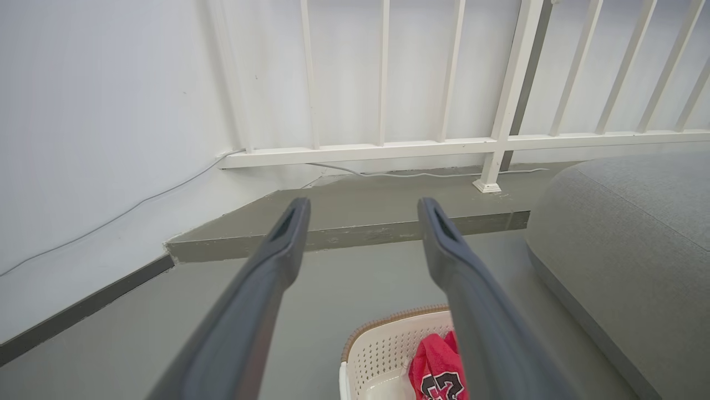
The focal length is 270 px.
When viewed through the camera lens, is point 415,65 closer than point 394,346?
No

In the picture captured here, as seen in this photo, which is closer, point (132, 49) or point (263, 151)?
point (132, 49)

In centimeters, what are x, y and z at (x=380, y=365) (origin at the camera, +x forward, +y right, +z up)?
(48.9, 4.9, -31.5)

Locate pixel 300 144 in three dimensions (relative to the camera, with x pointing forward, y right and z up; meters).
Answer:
(0.953, -0.185, 0.165)

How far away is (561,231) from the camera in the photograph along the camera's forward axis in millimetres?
554

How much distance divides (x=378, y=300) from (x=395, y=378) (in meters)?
0.176

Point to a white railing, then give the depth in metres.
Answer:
[500,111], 0.833 metres

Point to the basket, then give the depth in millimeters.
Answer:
(378, 355), 479 millimeters

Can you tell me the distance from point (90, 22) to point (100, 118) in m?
0.178

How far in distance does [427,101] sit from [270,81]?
56.4 centimetres

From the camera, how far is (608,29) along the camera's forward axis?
0.790 m

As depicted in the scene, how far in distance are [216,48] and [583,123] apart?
1187mm

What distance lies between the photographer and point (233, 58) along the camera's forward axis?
26.19 inches

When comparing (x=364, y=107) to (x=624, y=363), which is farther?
(x=364, y=107)

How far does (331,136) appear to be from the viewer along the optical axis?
1.035 meters

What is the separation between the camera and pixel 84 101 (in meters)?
0.507

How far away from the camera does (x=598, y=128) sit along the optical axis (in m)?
0.897

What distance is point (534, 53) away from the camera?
3.006 feet

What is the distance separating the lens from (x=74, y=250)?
0.568 m
